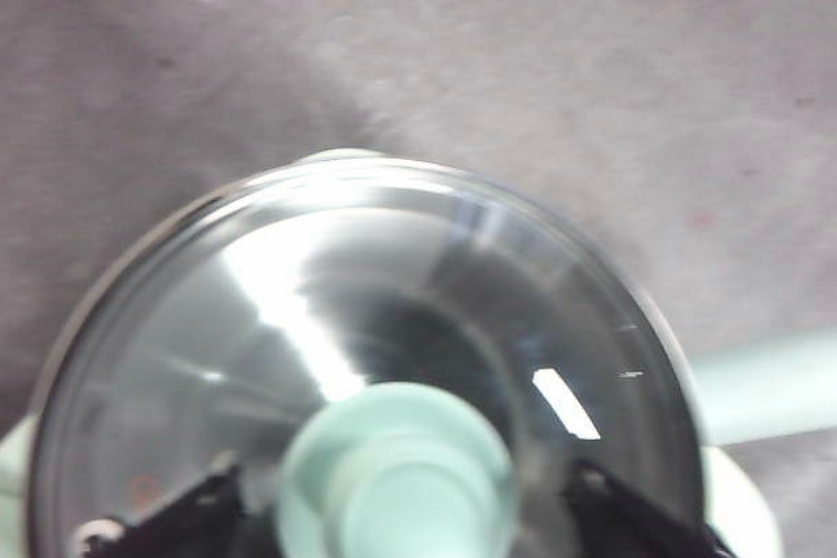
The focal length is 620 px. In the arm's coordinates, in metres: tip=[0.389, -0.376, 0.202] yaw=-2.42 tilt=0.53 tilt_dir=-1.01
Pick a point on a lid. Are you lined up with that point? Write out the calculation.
Lid: at (404, 345)
Going straight down, the gripper lands at: (411, 481)
Error right in the picture ≈ 0.001 m
Error up in the picture ≈ 0.031 m
Picture right, in the arm's axes = (cos(yaw), sin(yaw)) = (cos(-2.42), sin(-2.42)) = (-0.751, -0.661)
Picture up, in the arm's axes = (-sin(yaw), cos(yaw)) = (0.661, -0.751)
Move = error right × picture right + error up × picture up = 0.001 × (-0.751, -0.661) + 0.031 × (0.661, -0.751) = (0.020, -0.024) m
New position = tip + move = (0.389, -0.376) + (0.020, -0.024) = (0.409, -0.400) m
Distance to move = √(0.020² + (-0.024)²) = 0.031 m
Lined up (within 0.02 m)? 0.031 ≥ 0.02, so no
